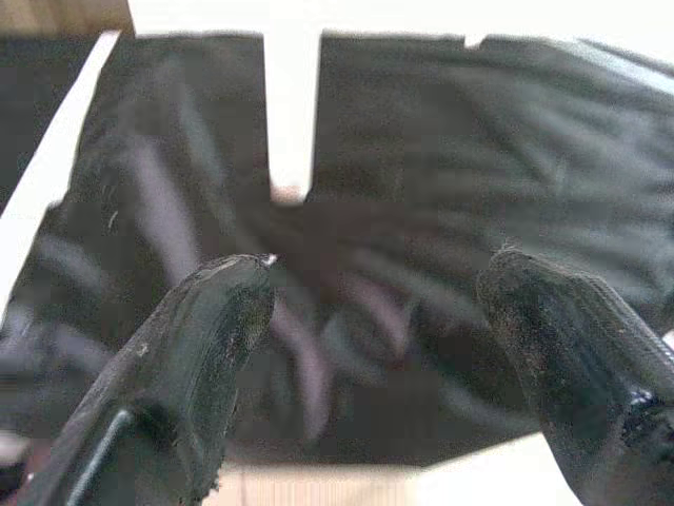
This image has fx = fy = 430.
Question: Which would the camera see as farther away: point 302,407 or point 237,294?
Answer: point 302,407

